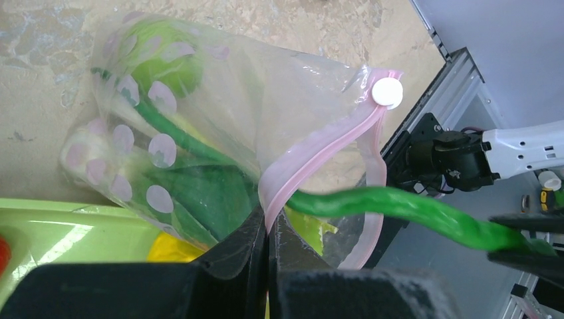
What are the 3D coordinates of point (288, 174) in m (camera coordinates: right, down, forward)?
(0.001, 0.006, 0.126)

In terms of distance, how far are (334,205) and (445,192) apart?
47.6 centimetres

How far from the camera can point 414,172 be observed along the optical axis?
0.530 meters

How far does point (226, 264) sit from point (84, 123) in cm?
34.4

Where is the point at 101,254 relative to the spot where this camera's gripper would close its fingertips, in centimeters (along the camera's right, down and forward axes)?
(-20.8, 8.5, 18.3)

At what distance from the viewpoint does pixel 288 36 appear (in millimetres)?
449

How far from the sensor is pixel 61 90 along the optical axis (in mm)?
322

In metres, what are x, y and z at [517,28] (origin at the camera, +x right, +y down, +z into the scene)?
(0.442, -0.251, 0.540)

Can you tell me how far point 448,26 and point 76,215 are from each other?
751mm

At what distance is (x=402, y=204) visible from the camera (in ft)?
0.634

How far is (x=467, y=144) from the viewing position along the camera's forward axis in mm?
424

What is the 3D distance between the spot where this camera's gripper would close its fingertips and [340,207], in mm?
59

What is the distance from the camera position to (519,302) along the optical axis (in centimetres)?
70.2

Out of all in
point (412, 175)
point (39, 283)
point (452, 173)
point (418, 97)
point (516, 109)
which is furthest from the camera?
point (516, 109)

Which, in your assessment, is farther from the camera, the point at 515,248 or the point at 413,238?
the point at 413,238

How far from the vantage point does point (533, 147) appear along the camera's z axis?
37.1 centimetres

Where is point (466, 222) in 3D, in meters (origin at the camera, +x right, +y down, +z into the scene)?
(0.128, 0.044, 0.201)

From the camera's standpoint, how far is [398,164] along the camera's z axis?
0.531 meters

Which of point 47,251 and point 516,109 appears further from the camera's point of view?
point 516,109

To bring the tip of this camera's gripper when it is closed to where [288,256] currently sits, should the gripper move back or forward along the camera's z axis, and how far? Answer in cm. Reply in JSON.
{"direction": "back", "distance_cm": 6.4}

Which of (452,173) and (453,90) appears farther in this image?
(453,90)

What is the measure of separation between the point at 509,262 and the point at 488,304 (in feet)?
2.012

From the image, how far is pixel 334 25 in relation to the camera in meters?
0.488

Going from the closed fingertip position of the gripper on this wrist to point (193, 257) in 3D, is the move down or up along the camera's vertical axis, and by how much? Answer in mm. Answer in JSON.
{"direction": "down", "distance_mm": 82}

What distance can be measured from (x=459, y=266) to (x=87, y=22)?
0.774 m

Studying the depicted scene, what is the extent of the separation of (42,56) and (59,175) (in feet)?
0.437

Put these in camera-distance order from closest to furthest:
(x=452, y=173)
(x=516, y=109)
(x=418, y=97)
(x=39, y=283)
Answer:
1. (x=39, y=283)
2. (x=452, y=173)
3. (x=418, y=97)
4. (x=516, y=109)
